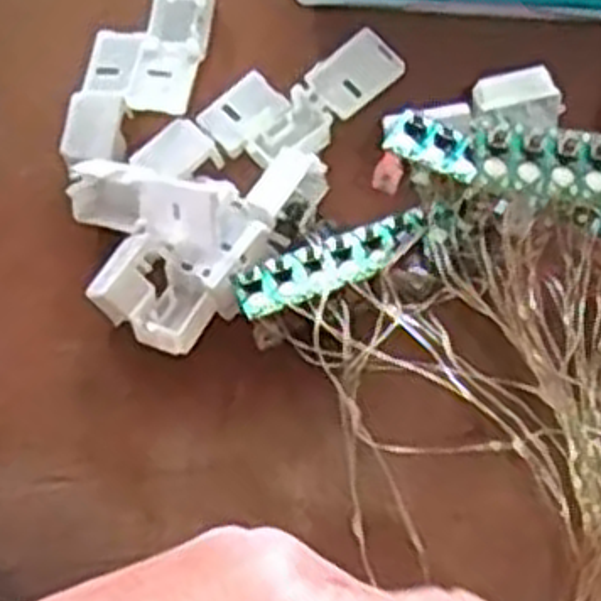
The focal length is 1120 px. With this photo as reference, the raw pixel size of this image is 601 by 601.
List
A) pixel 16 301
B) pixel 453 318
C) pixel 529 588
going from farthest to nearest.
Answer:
1. pixel 16 301
2. pixel 453 318
3. pixel 529 588

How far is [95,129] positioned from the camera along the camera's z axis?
37.6 centimetres

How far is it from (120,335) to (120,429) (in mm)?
30

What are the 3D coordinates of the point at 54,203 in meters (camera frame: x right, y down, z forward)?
(-0.080, -0.031, 0.376)

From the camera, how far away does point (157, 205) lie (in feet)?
1.152

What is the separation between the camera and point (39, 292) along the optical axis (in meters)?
0.366

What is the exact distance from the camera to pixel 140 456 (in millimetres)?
337

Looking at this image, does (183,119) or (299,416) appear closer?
(299,416)

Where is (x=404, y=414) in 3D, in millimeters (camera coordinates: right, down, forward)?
(30, 33, 320)

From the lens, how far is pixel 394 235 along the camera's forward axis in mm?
338

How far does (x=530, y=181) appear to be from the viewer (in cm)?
30.7

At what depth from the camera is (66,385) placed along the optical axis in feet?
1.143

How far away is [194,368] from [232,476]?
0.036 metres

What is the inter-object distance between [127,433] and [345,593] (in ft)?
0.441

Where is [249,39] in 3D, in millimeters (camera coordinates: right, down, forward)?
(-17, -88, 397)

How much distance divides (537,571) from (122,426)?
0.432 feet

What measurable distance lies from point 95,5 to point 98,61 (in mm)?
25

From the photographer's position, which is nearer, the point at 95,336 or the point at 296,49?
the point at 95,336

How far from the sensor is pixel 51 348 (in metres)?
0.356

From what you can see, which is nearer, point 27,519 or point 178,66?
point 27,519

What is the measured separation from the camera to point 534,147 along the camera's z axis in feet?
1.021

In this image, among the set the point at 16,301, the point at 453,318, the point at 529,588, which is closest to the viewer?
the point at 529,588

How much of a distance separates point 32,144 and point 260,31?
0.284 ft
